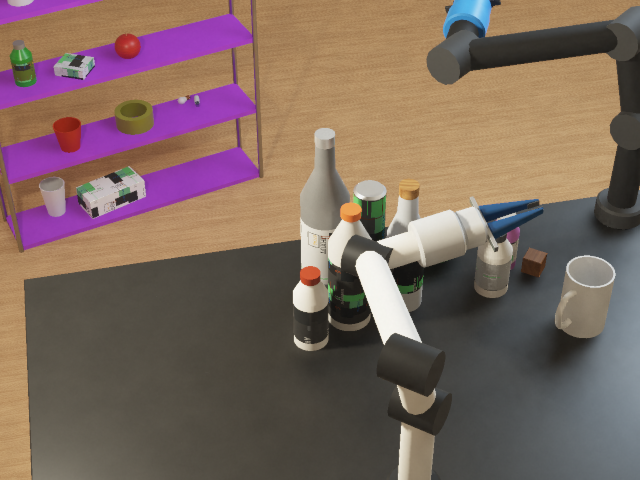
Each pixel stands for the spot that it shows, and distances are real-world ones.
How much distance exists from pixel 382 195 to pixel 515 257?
0.813 ft

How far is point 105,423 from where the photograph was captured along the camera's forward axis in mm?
1645

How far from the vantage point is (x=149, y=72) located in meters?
4.01

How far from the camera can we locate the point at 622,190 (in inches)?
76.34

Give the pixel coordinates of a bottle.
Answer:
(341, 283)

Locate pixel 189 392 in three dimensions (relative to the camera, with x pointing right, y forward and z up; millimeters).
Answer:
(-192, 1690, -224)

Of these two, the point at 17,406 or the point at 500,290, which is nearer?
the point at 500,290

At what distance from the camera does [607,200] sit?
1.98 m

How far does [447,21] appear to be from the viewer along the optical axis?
1859 millimetres

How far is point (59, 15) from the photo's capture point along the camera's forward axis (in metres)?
4.32

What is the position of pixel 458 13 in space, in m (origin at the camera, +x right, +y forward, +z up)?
(0.222, 1.845, 0.364)

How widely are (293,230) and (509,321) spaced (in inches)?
62.68

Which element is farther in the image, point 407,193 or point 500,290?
point 500,290

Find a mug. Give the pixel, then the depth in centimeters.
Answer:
(585, 301), 172.5 centimeters

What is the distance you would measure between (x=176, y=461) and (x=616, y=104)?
2.66 meters

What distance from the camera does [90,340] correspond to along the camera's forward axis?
1.77 meters

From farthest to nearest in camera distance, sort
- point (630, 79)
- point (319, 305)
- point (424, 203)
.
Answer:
1. point (424, 203)
2. point (630, 79)
3. point (319, 305)

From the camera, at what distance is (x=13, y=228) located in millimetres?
3331

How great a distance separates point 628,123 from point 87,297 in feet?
3.00
